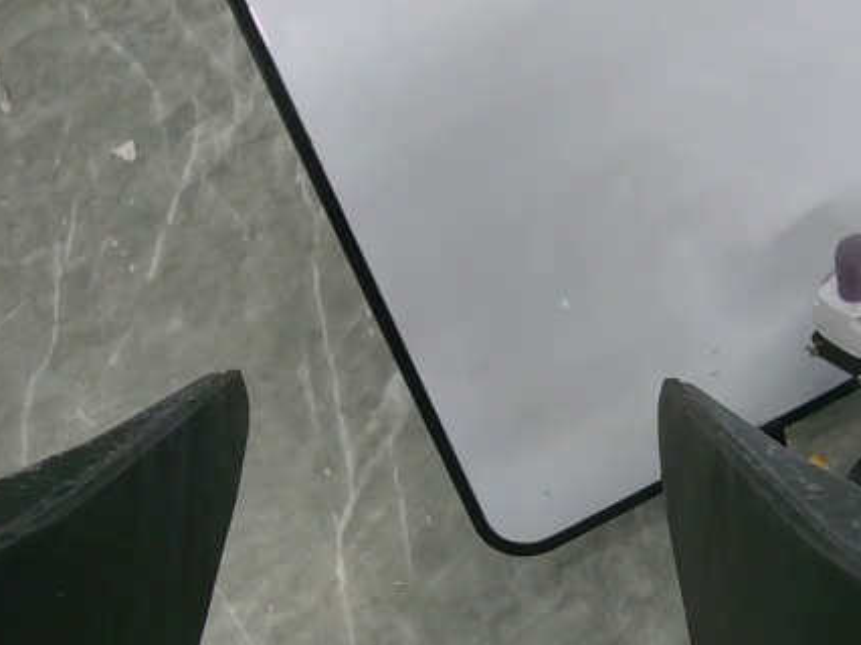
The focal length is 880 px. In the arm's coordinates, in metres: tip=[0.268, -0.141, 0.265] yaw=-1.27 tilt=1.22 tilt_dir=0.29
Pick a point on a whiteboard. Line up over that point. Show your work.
Whiteboard: at (657, 37)
Going straight down, the gripper lands at: (456, 519)
Error right in the picture ≈ 0.071 m
Error up in the picture ≈ 0.163 m
Picture right, in the arm's axes = (cos(yaw), sin(yaw)) = (cos(-1.27), sin(-1.27)) = (0.296, -0.955)
Picture up, in the arm's axes = (-sin(yaw), cos(yaw)) = (0.955, 0.296)
Move = error right × picture right + error up × picture up = 0.071 × (0.296, -0.955) + 0.163 × (0.955, 0.296) = (0.177, -0.020) m
Goal = tip + move = (0.268, -0.141) + (0.177, -0.020) = (0.445, -0.161) m
Distance to move = √(0.177² + (-0.020)²) = 0.178 m
Lined up to begin with (within 0.02 m)? 0.178 ≥ 0.02, so no
